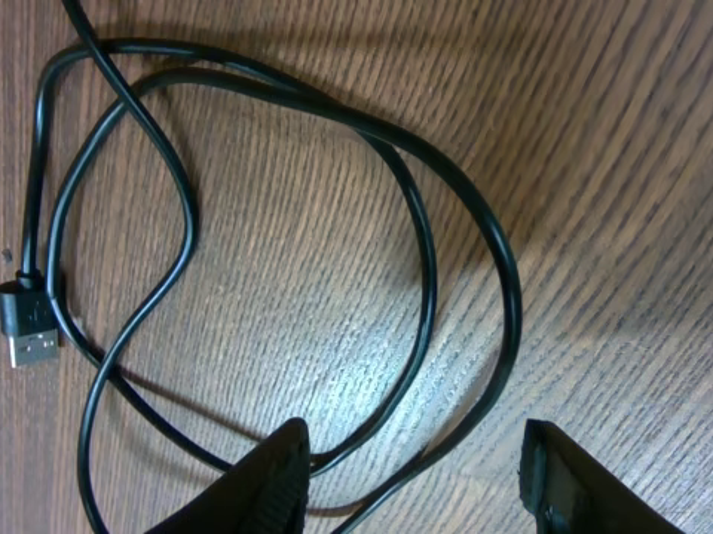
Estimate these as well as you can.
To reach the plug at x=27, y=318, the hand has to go left.
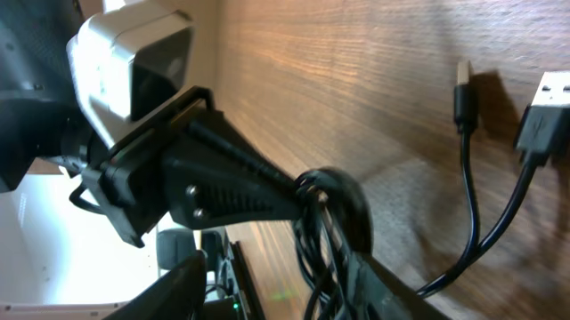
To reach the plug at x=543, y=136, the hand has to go right.
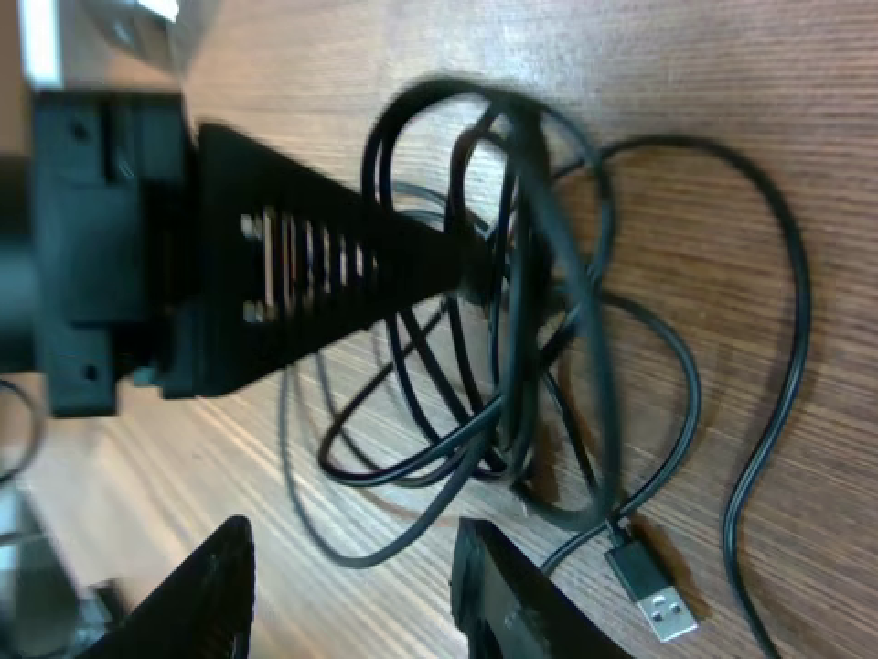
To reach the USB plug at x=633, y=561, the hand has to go right.
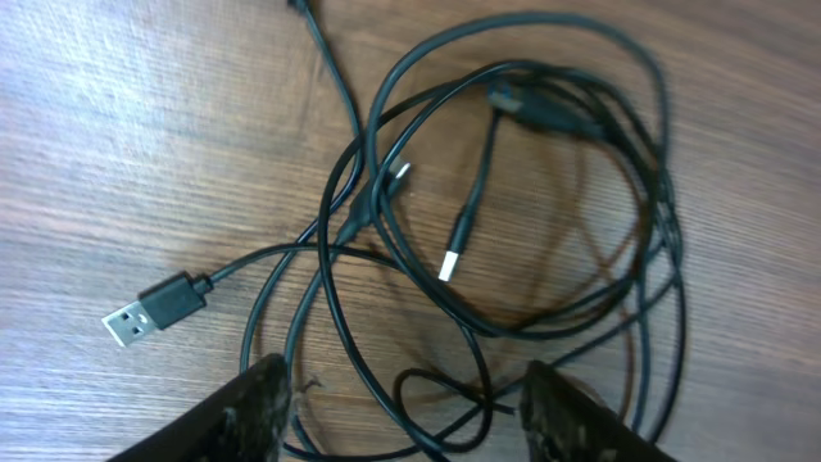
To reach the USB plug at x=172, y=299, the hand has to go left.
